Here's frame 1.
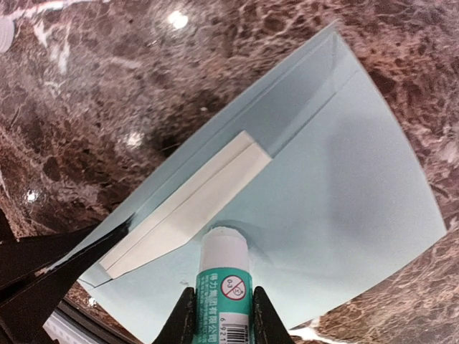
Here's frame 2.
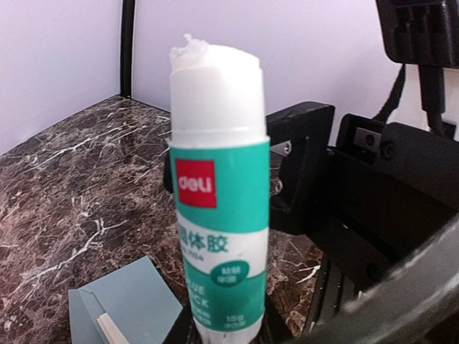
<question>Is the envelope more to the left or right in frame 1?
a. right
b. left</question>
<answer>a</answer>
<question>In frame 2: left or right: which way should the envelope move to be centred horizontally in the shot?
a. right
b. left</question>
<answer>a</answer>
